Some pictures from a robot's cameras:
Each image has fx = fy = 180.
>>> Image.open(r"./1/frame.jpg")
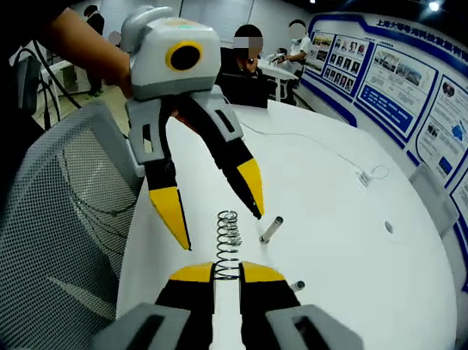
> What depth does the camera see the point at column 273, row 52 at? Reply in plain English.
Depth: 377.6 cm.
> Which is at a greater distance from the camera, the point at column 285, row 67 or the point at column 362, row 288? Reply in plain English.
The point at column 285, row 67 sits farther back.
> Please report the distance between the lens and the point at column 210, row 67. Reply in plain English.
I'd estimate 13.1 cm.
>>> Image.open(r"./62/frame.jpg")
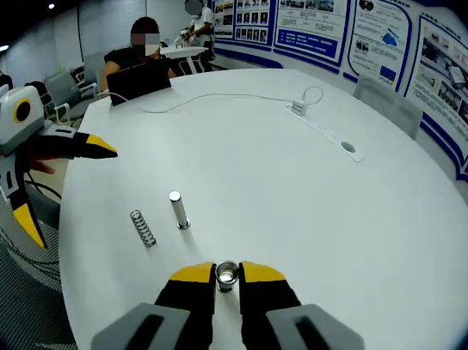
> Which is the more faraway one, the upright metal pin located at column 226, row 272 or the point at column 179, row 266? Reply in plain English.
Looks like the point at column 179, row 266.
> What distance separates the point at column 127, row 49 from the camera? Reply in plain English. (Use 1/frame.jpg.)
Approximately 9.8 cm.
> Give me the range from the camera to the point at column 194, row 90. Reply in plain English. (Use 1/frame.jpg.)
Maybe 14.9 cm.
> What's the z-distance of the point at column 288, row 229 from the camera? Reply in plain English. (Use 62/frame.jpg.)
21.7 cm, roughly.
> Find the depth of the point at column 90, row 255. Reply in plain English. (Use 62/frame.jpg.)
Somewhere near 16.2 cm.
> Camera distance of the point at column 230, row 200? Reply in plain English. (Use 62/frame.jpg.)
I'd estimate 24.6 cm.
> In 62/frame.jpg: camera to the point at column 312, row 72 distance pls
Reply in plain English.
The point at column 312, row 72 sits about 200.0 cm away.
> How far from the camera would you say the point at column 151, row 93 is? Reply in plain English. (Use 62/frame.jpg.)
Around 55.4 cm.
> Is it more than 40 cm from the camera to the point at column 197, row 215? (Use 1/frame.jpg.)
No
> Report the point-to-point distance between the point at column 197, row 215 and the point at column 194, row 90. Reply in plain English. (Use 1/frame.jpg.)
About 19.0 cm.
